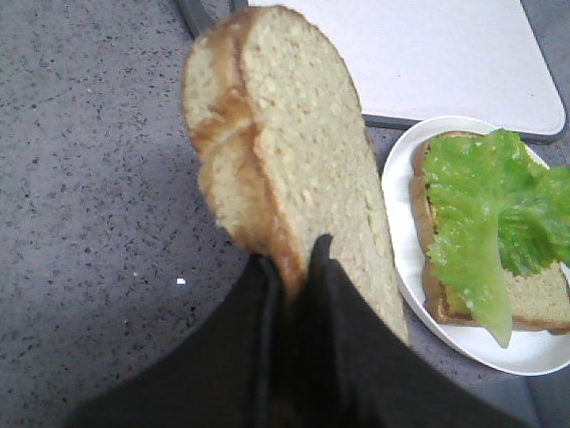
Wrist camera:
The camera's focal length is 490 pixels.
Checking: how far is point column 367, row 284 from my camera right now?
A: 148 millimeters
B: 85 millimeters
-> A
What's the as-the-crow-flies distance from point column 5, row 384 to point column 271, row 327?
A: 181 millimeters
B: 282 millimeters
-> A
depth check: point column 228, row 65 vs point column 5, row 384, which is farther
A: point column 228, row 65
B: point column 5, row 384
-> B
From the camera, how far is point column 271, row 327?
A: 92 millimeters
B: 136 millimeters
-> A
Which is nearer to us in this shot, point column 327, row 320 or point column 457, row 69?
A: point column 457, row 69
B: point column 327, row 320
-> B
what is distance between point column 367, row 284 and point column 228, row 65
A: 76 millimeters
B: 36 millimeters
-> A
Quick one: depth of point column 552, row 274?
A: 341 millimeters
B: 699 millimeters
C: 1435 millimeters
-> A
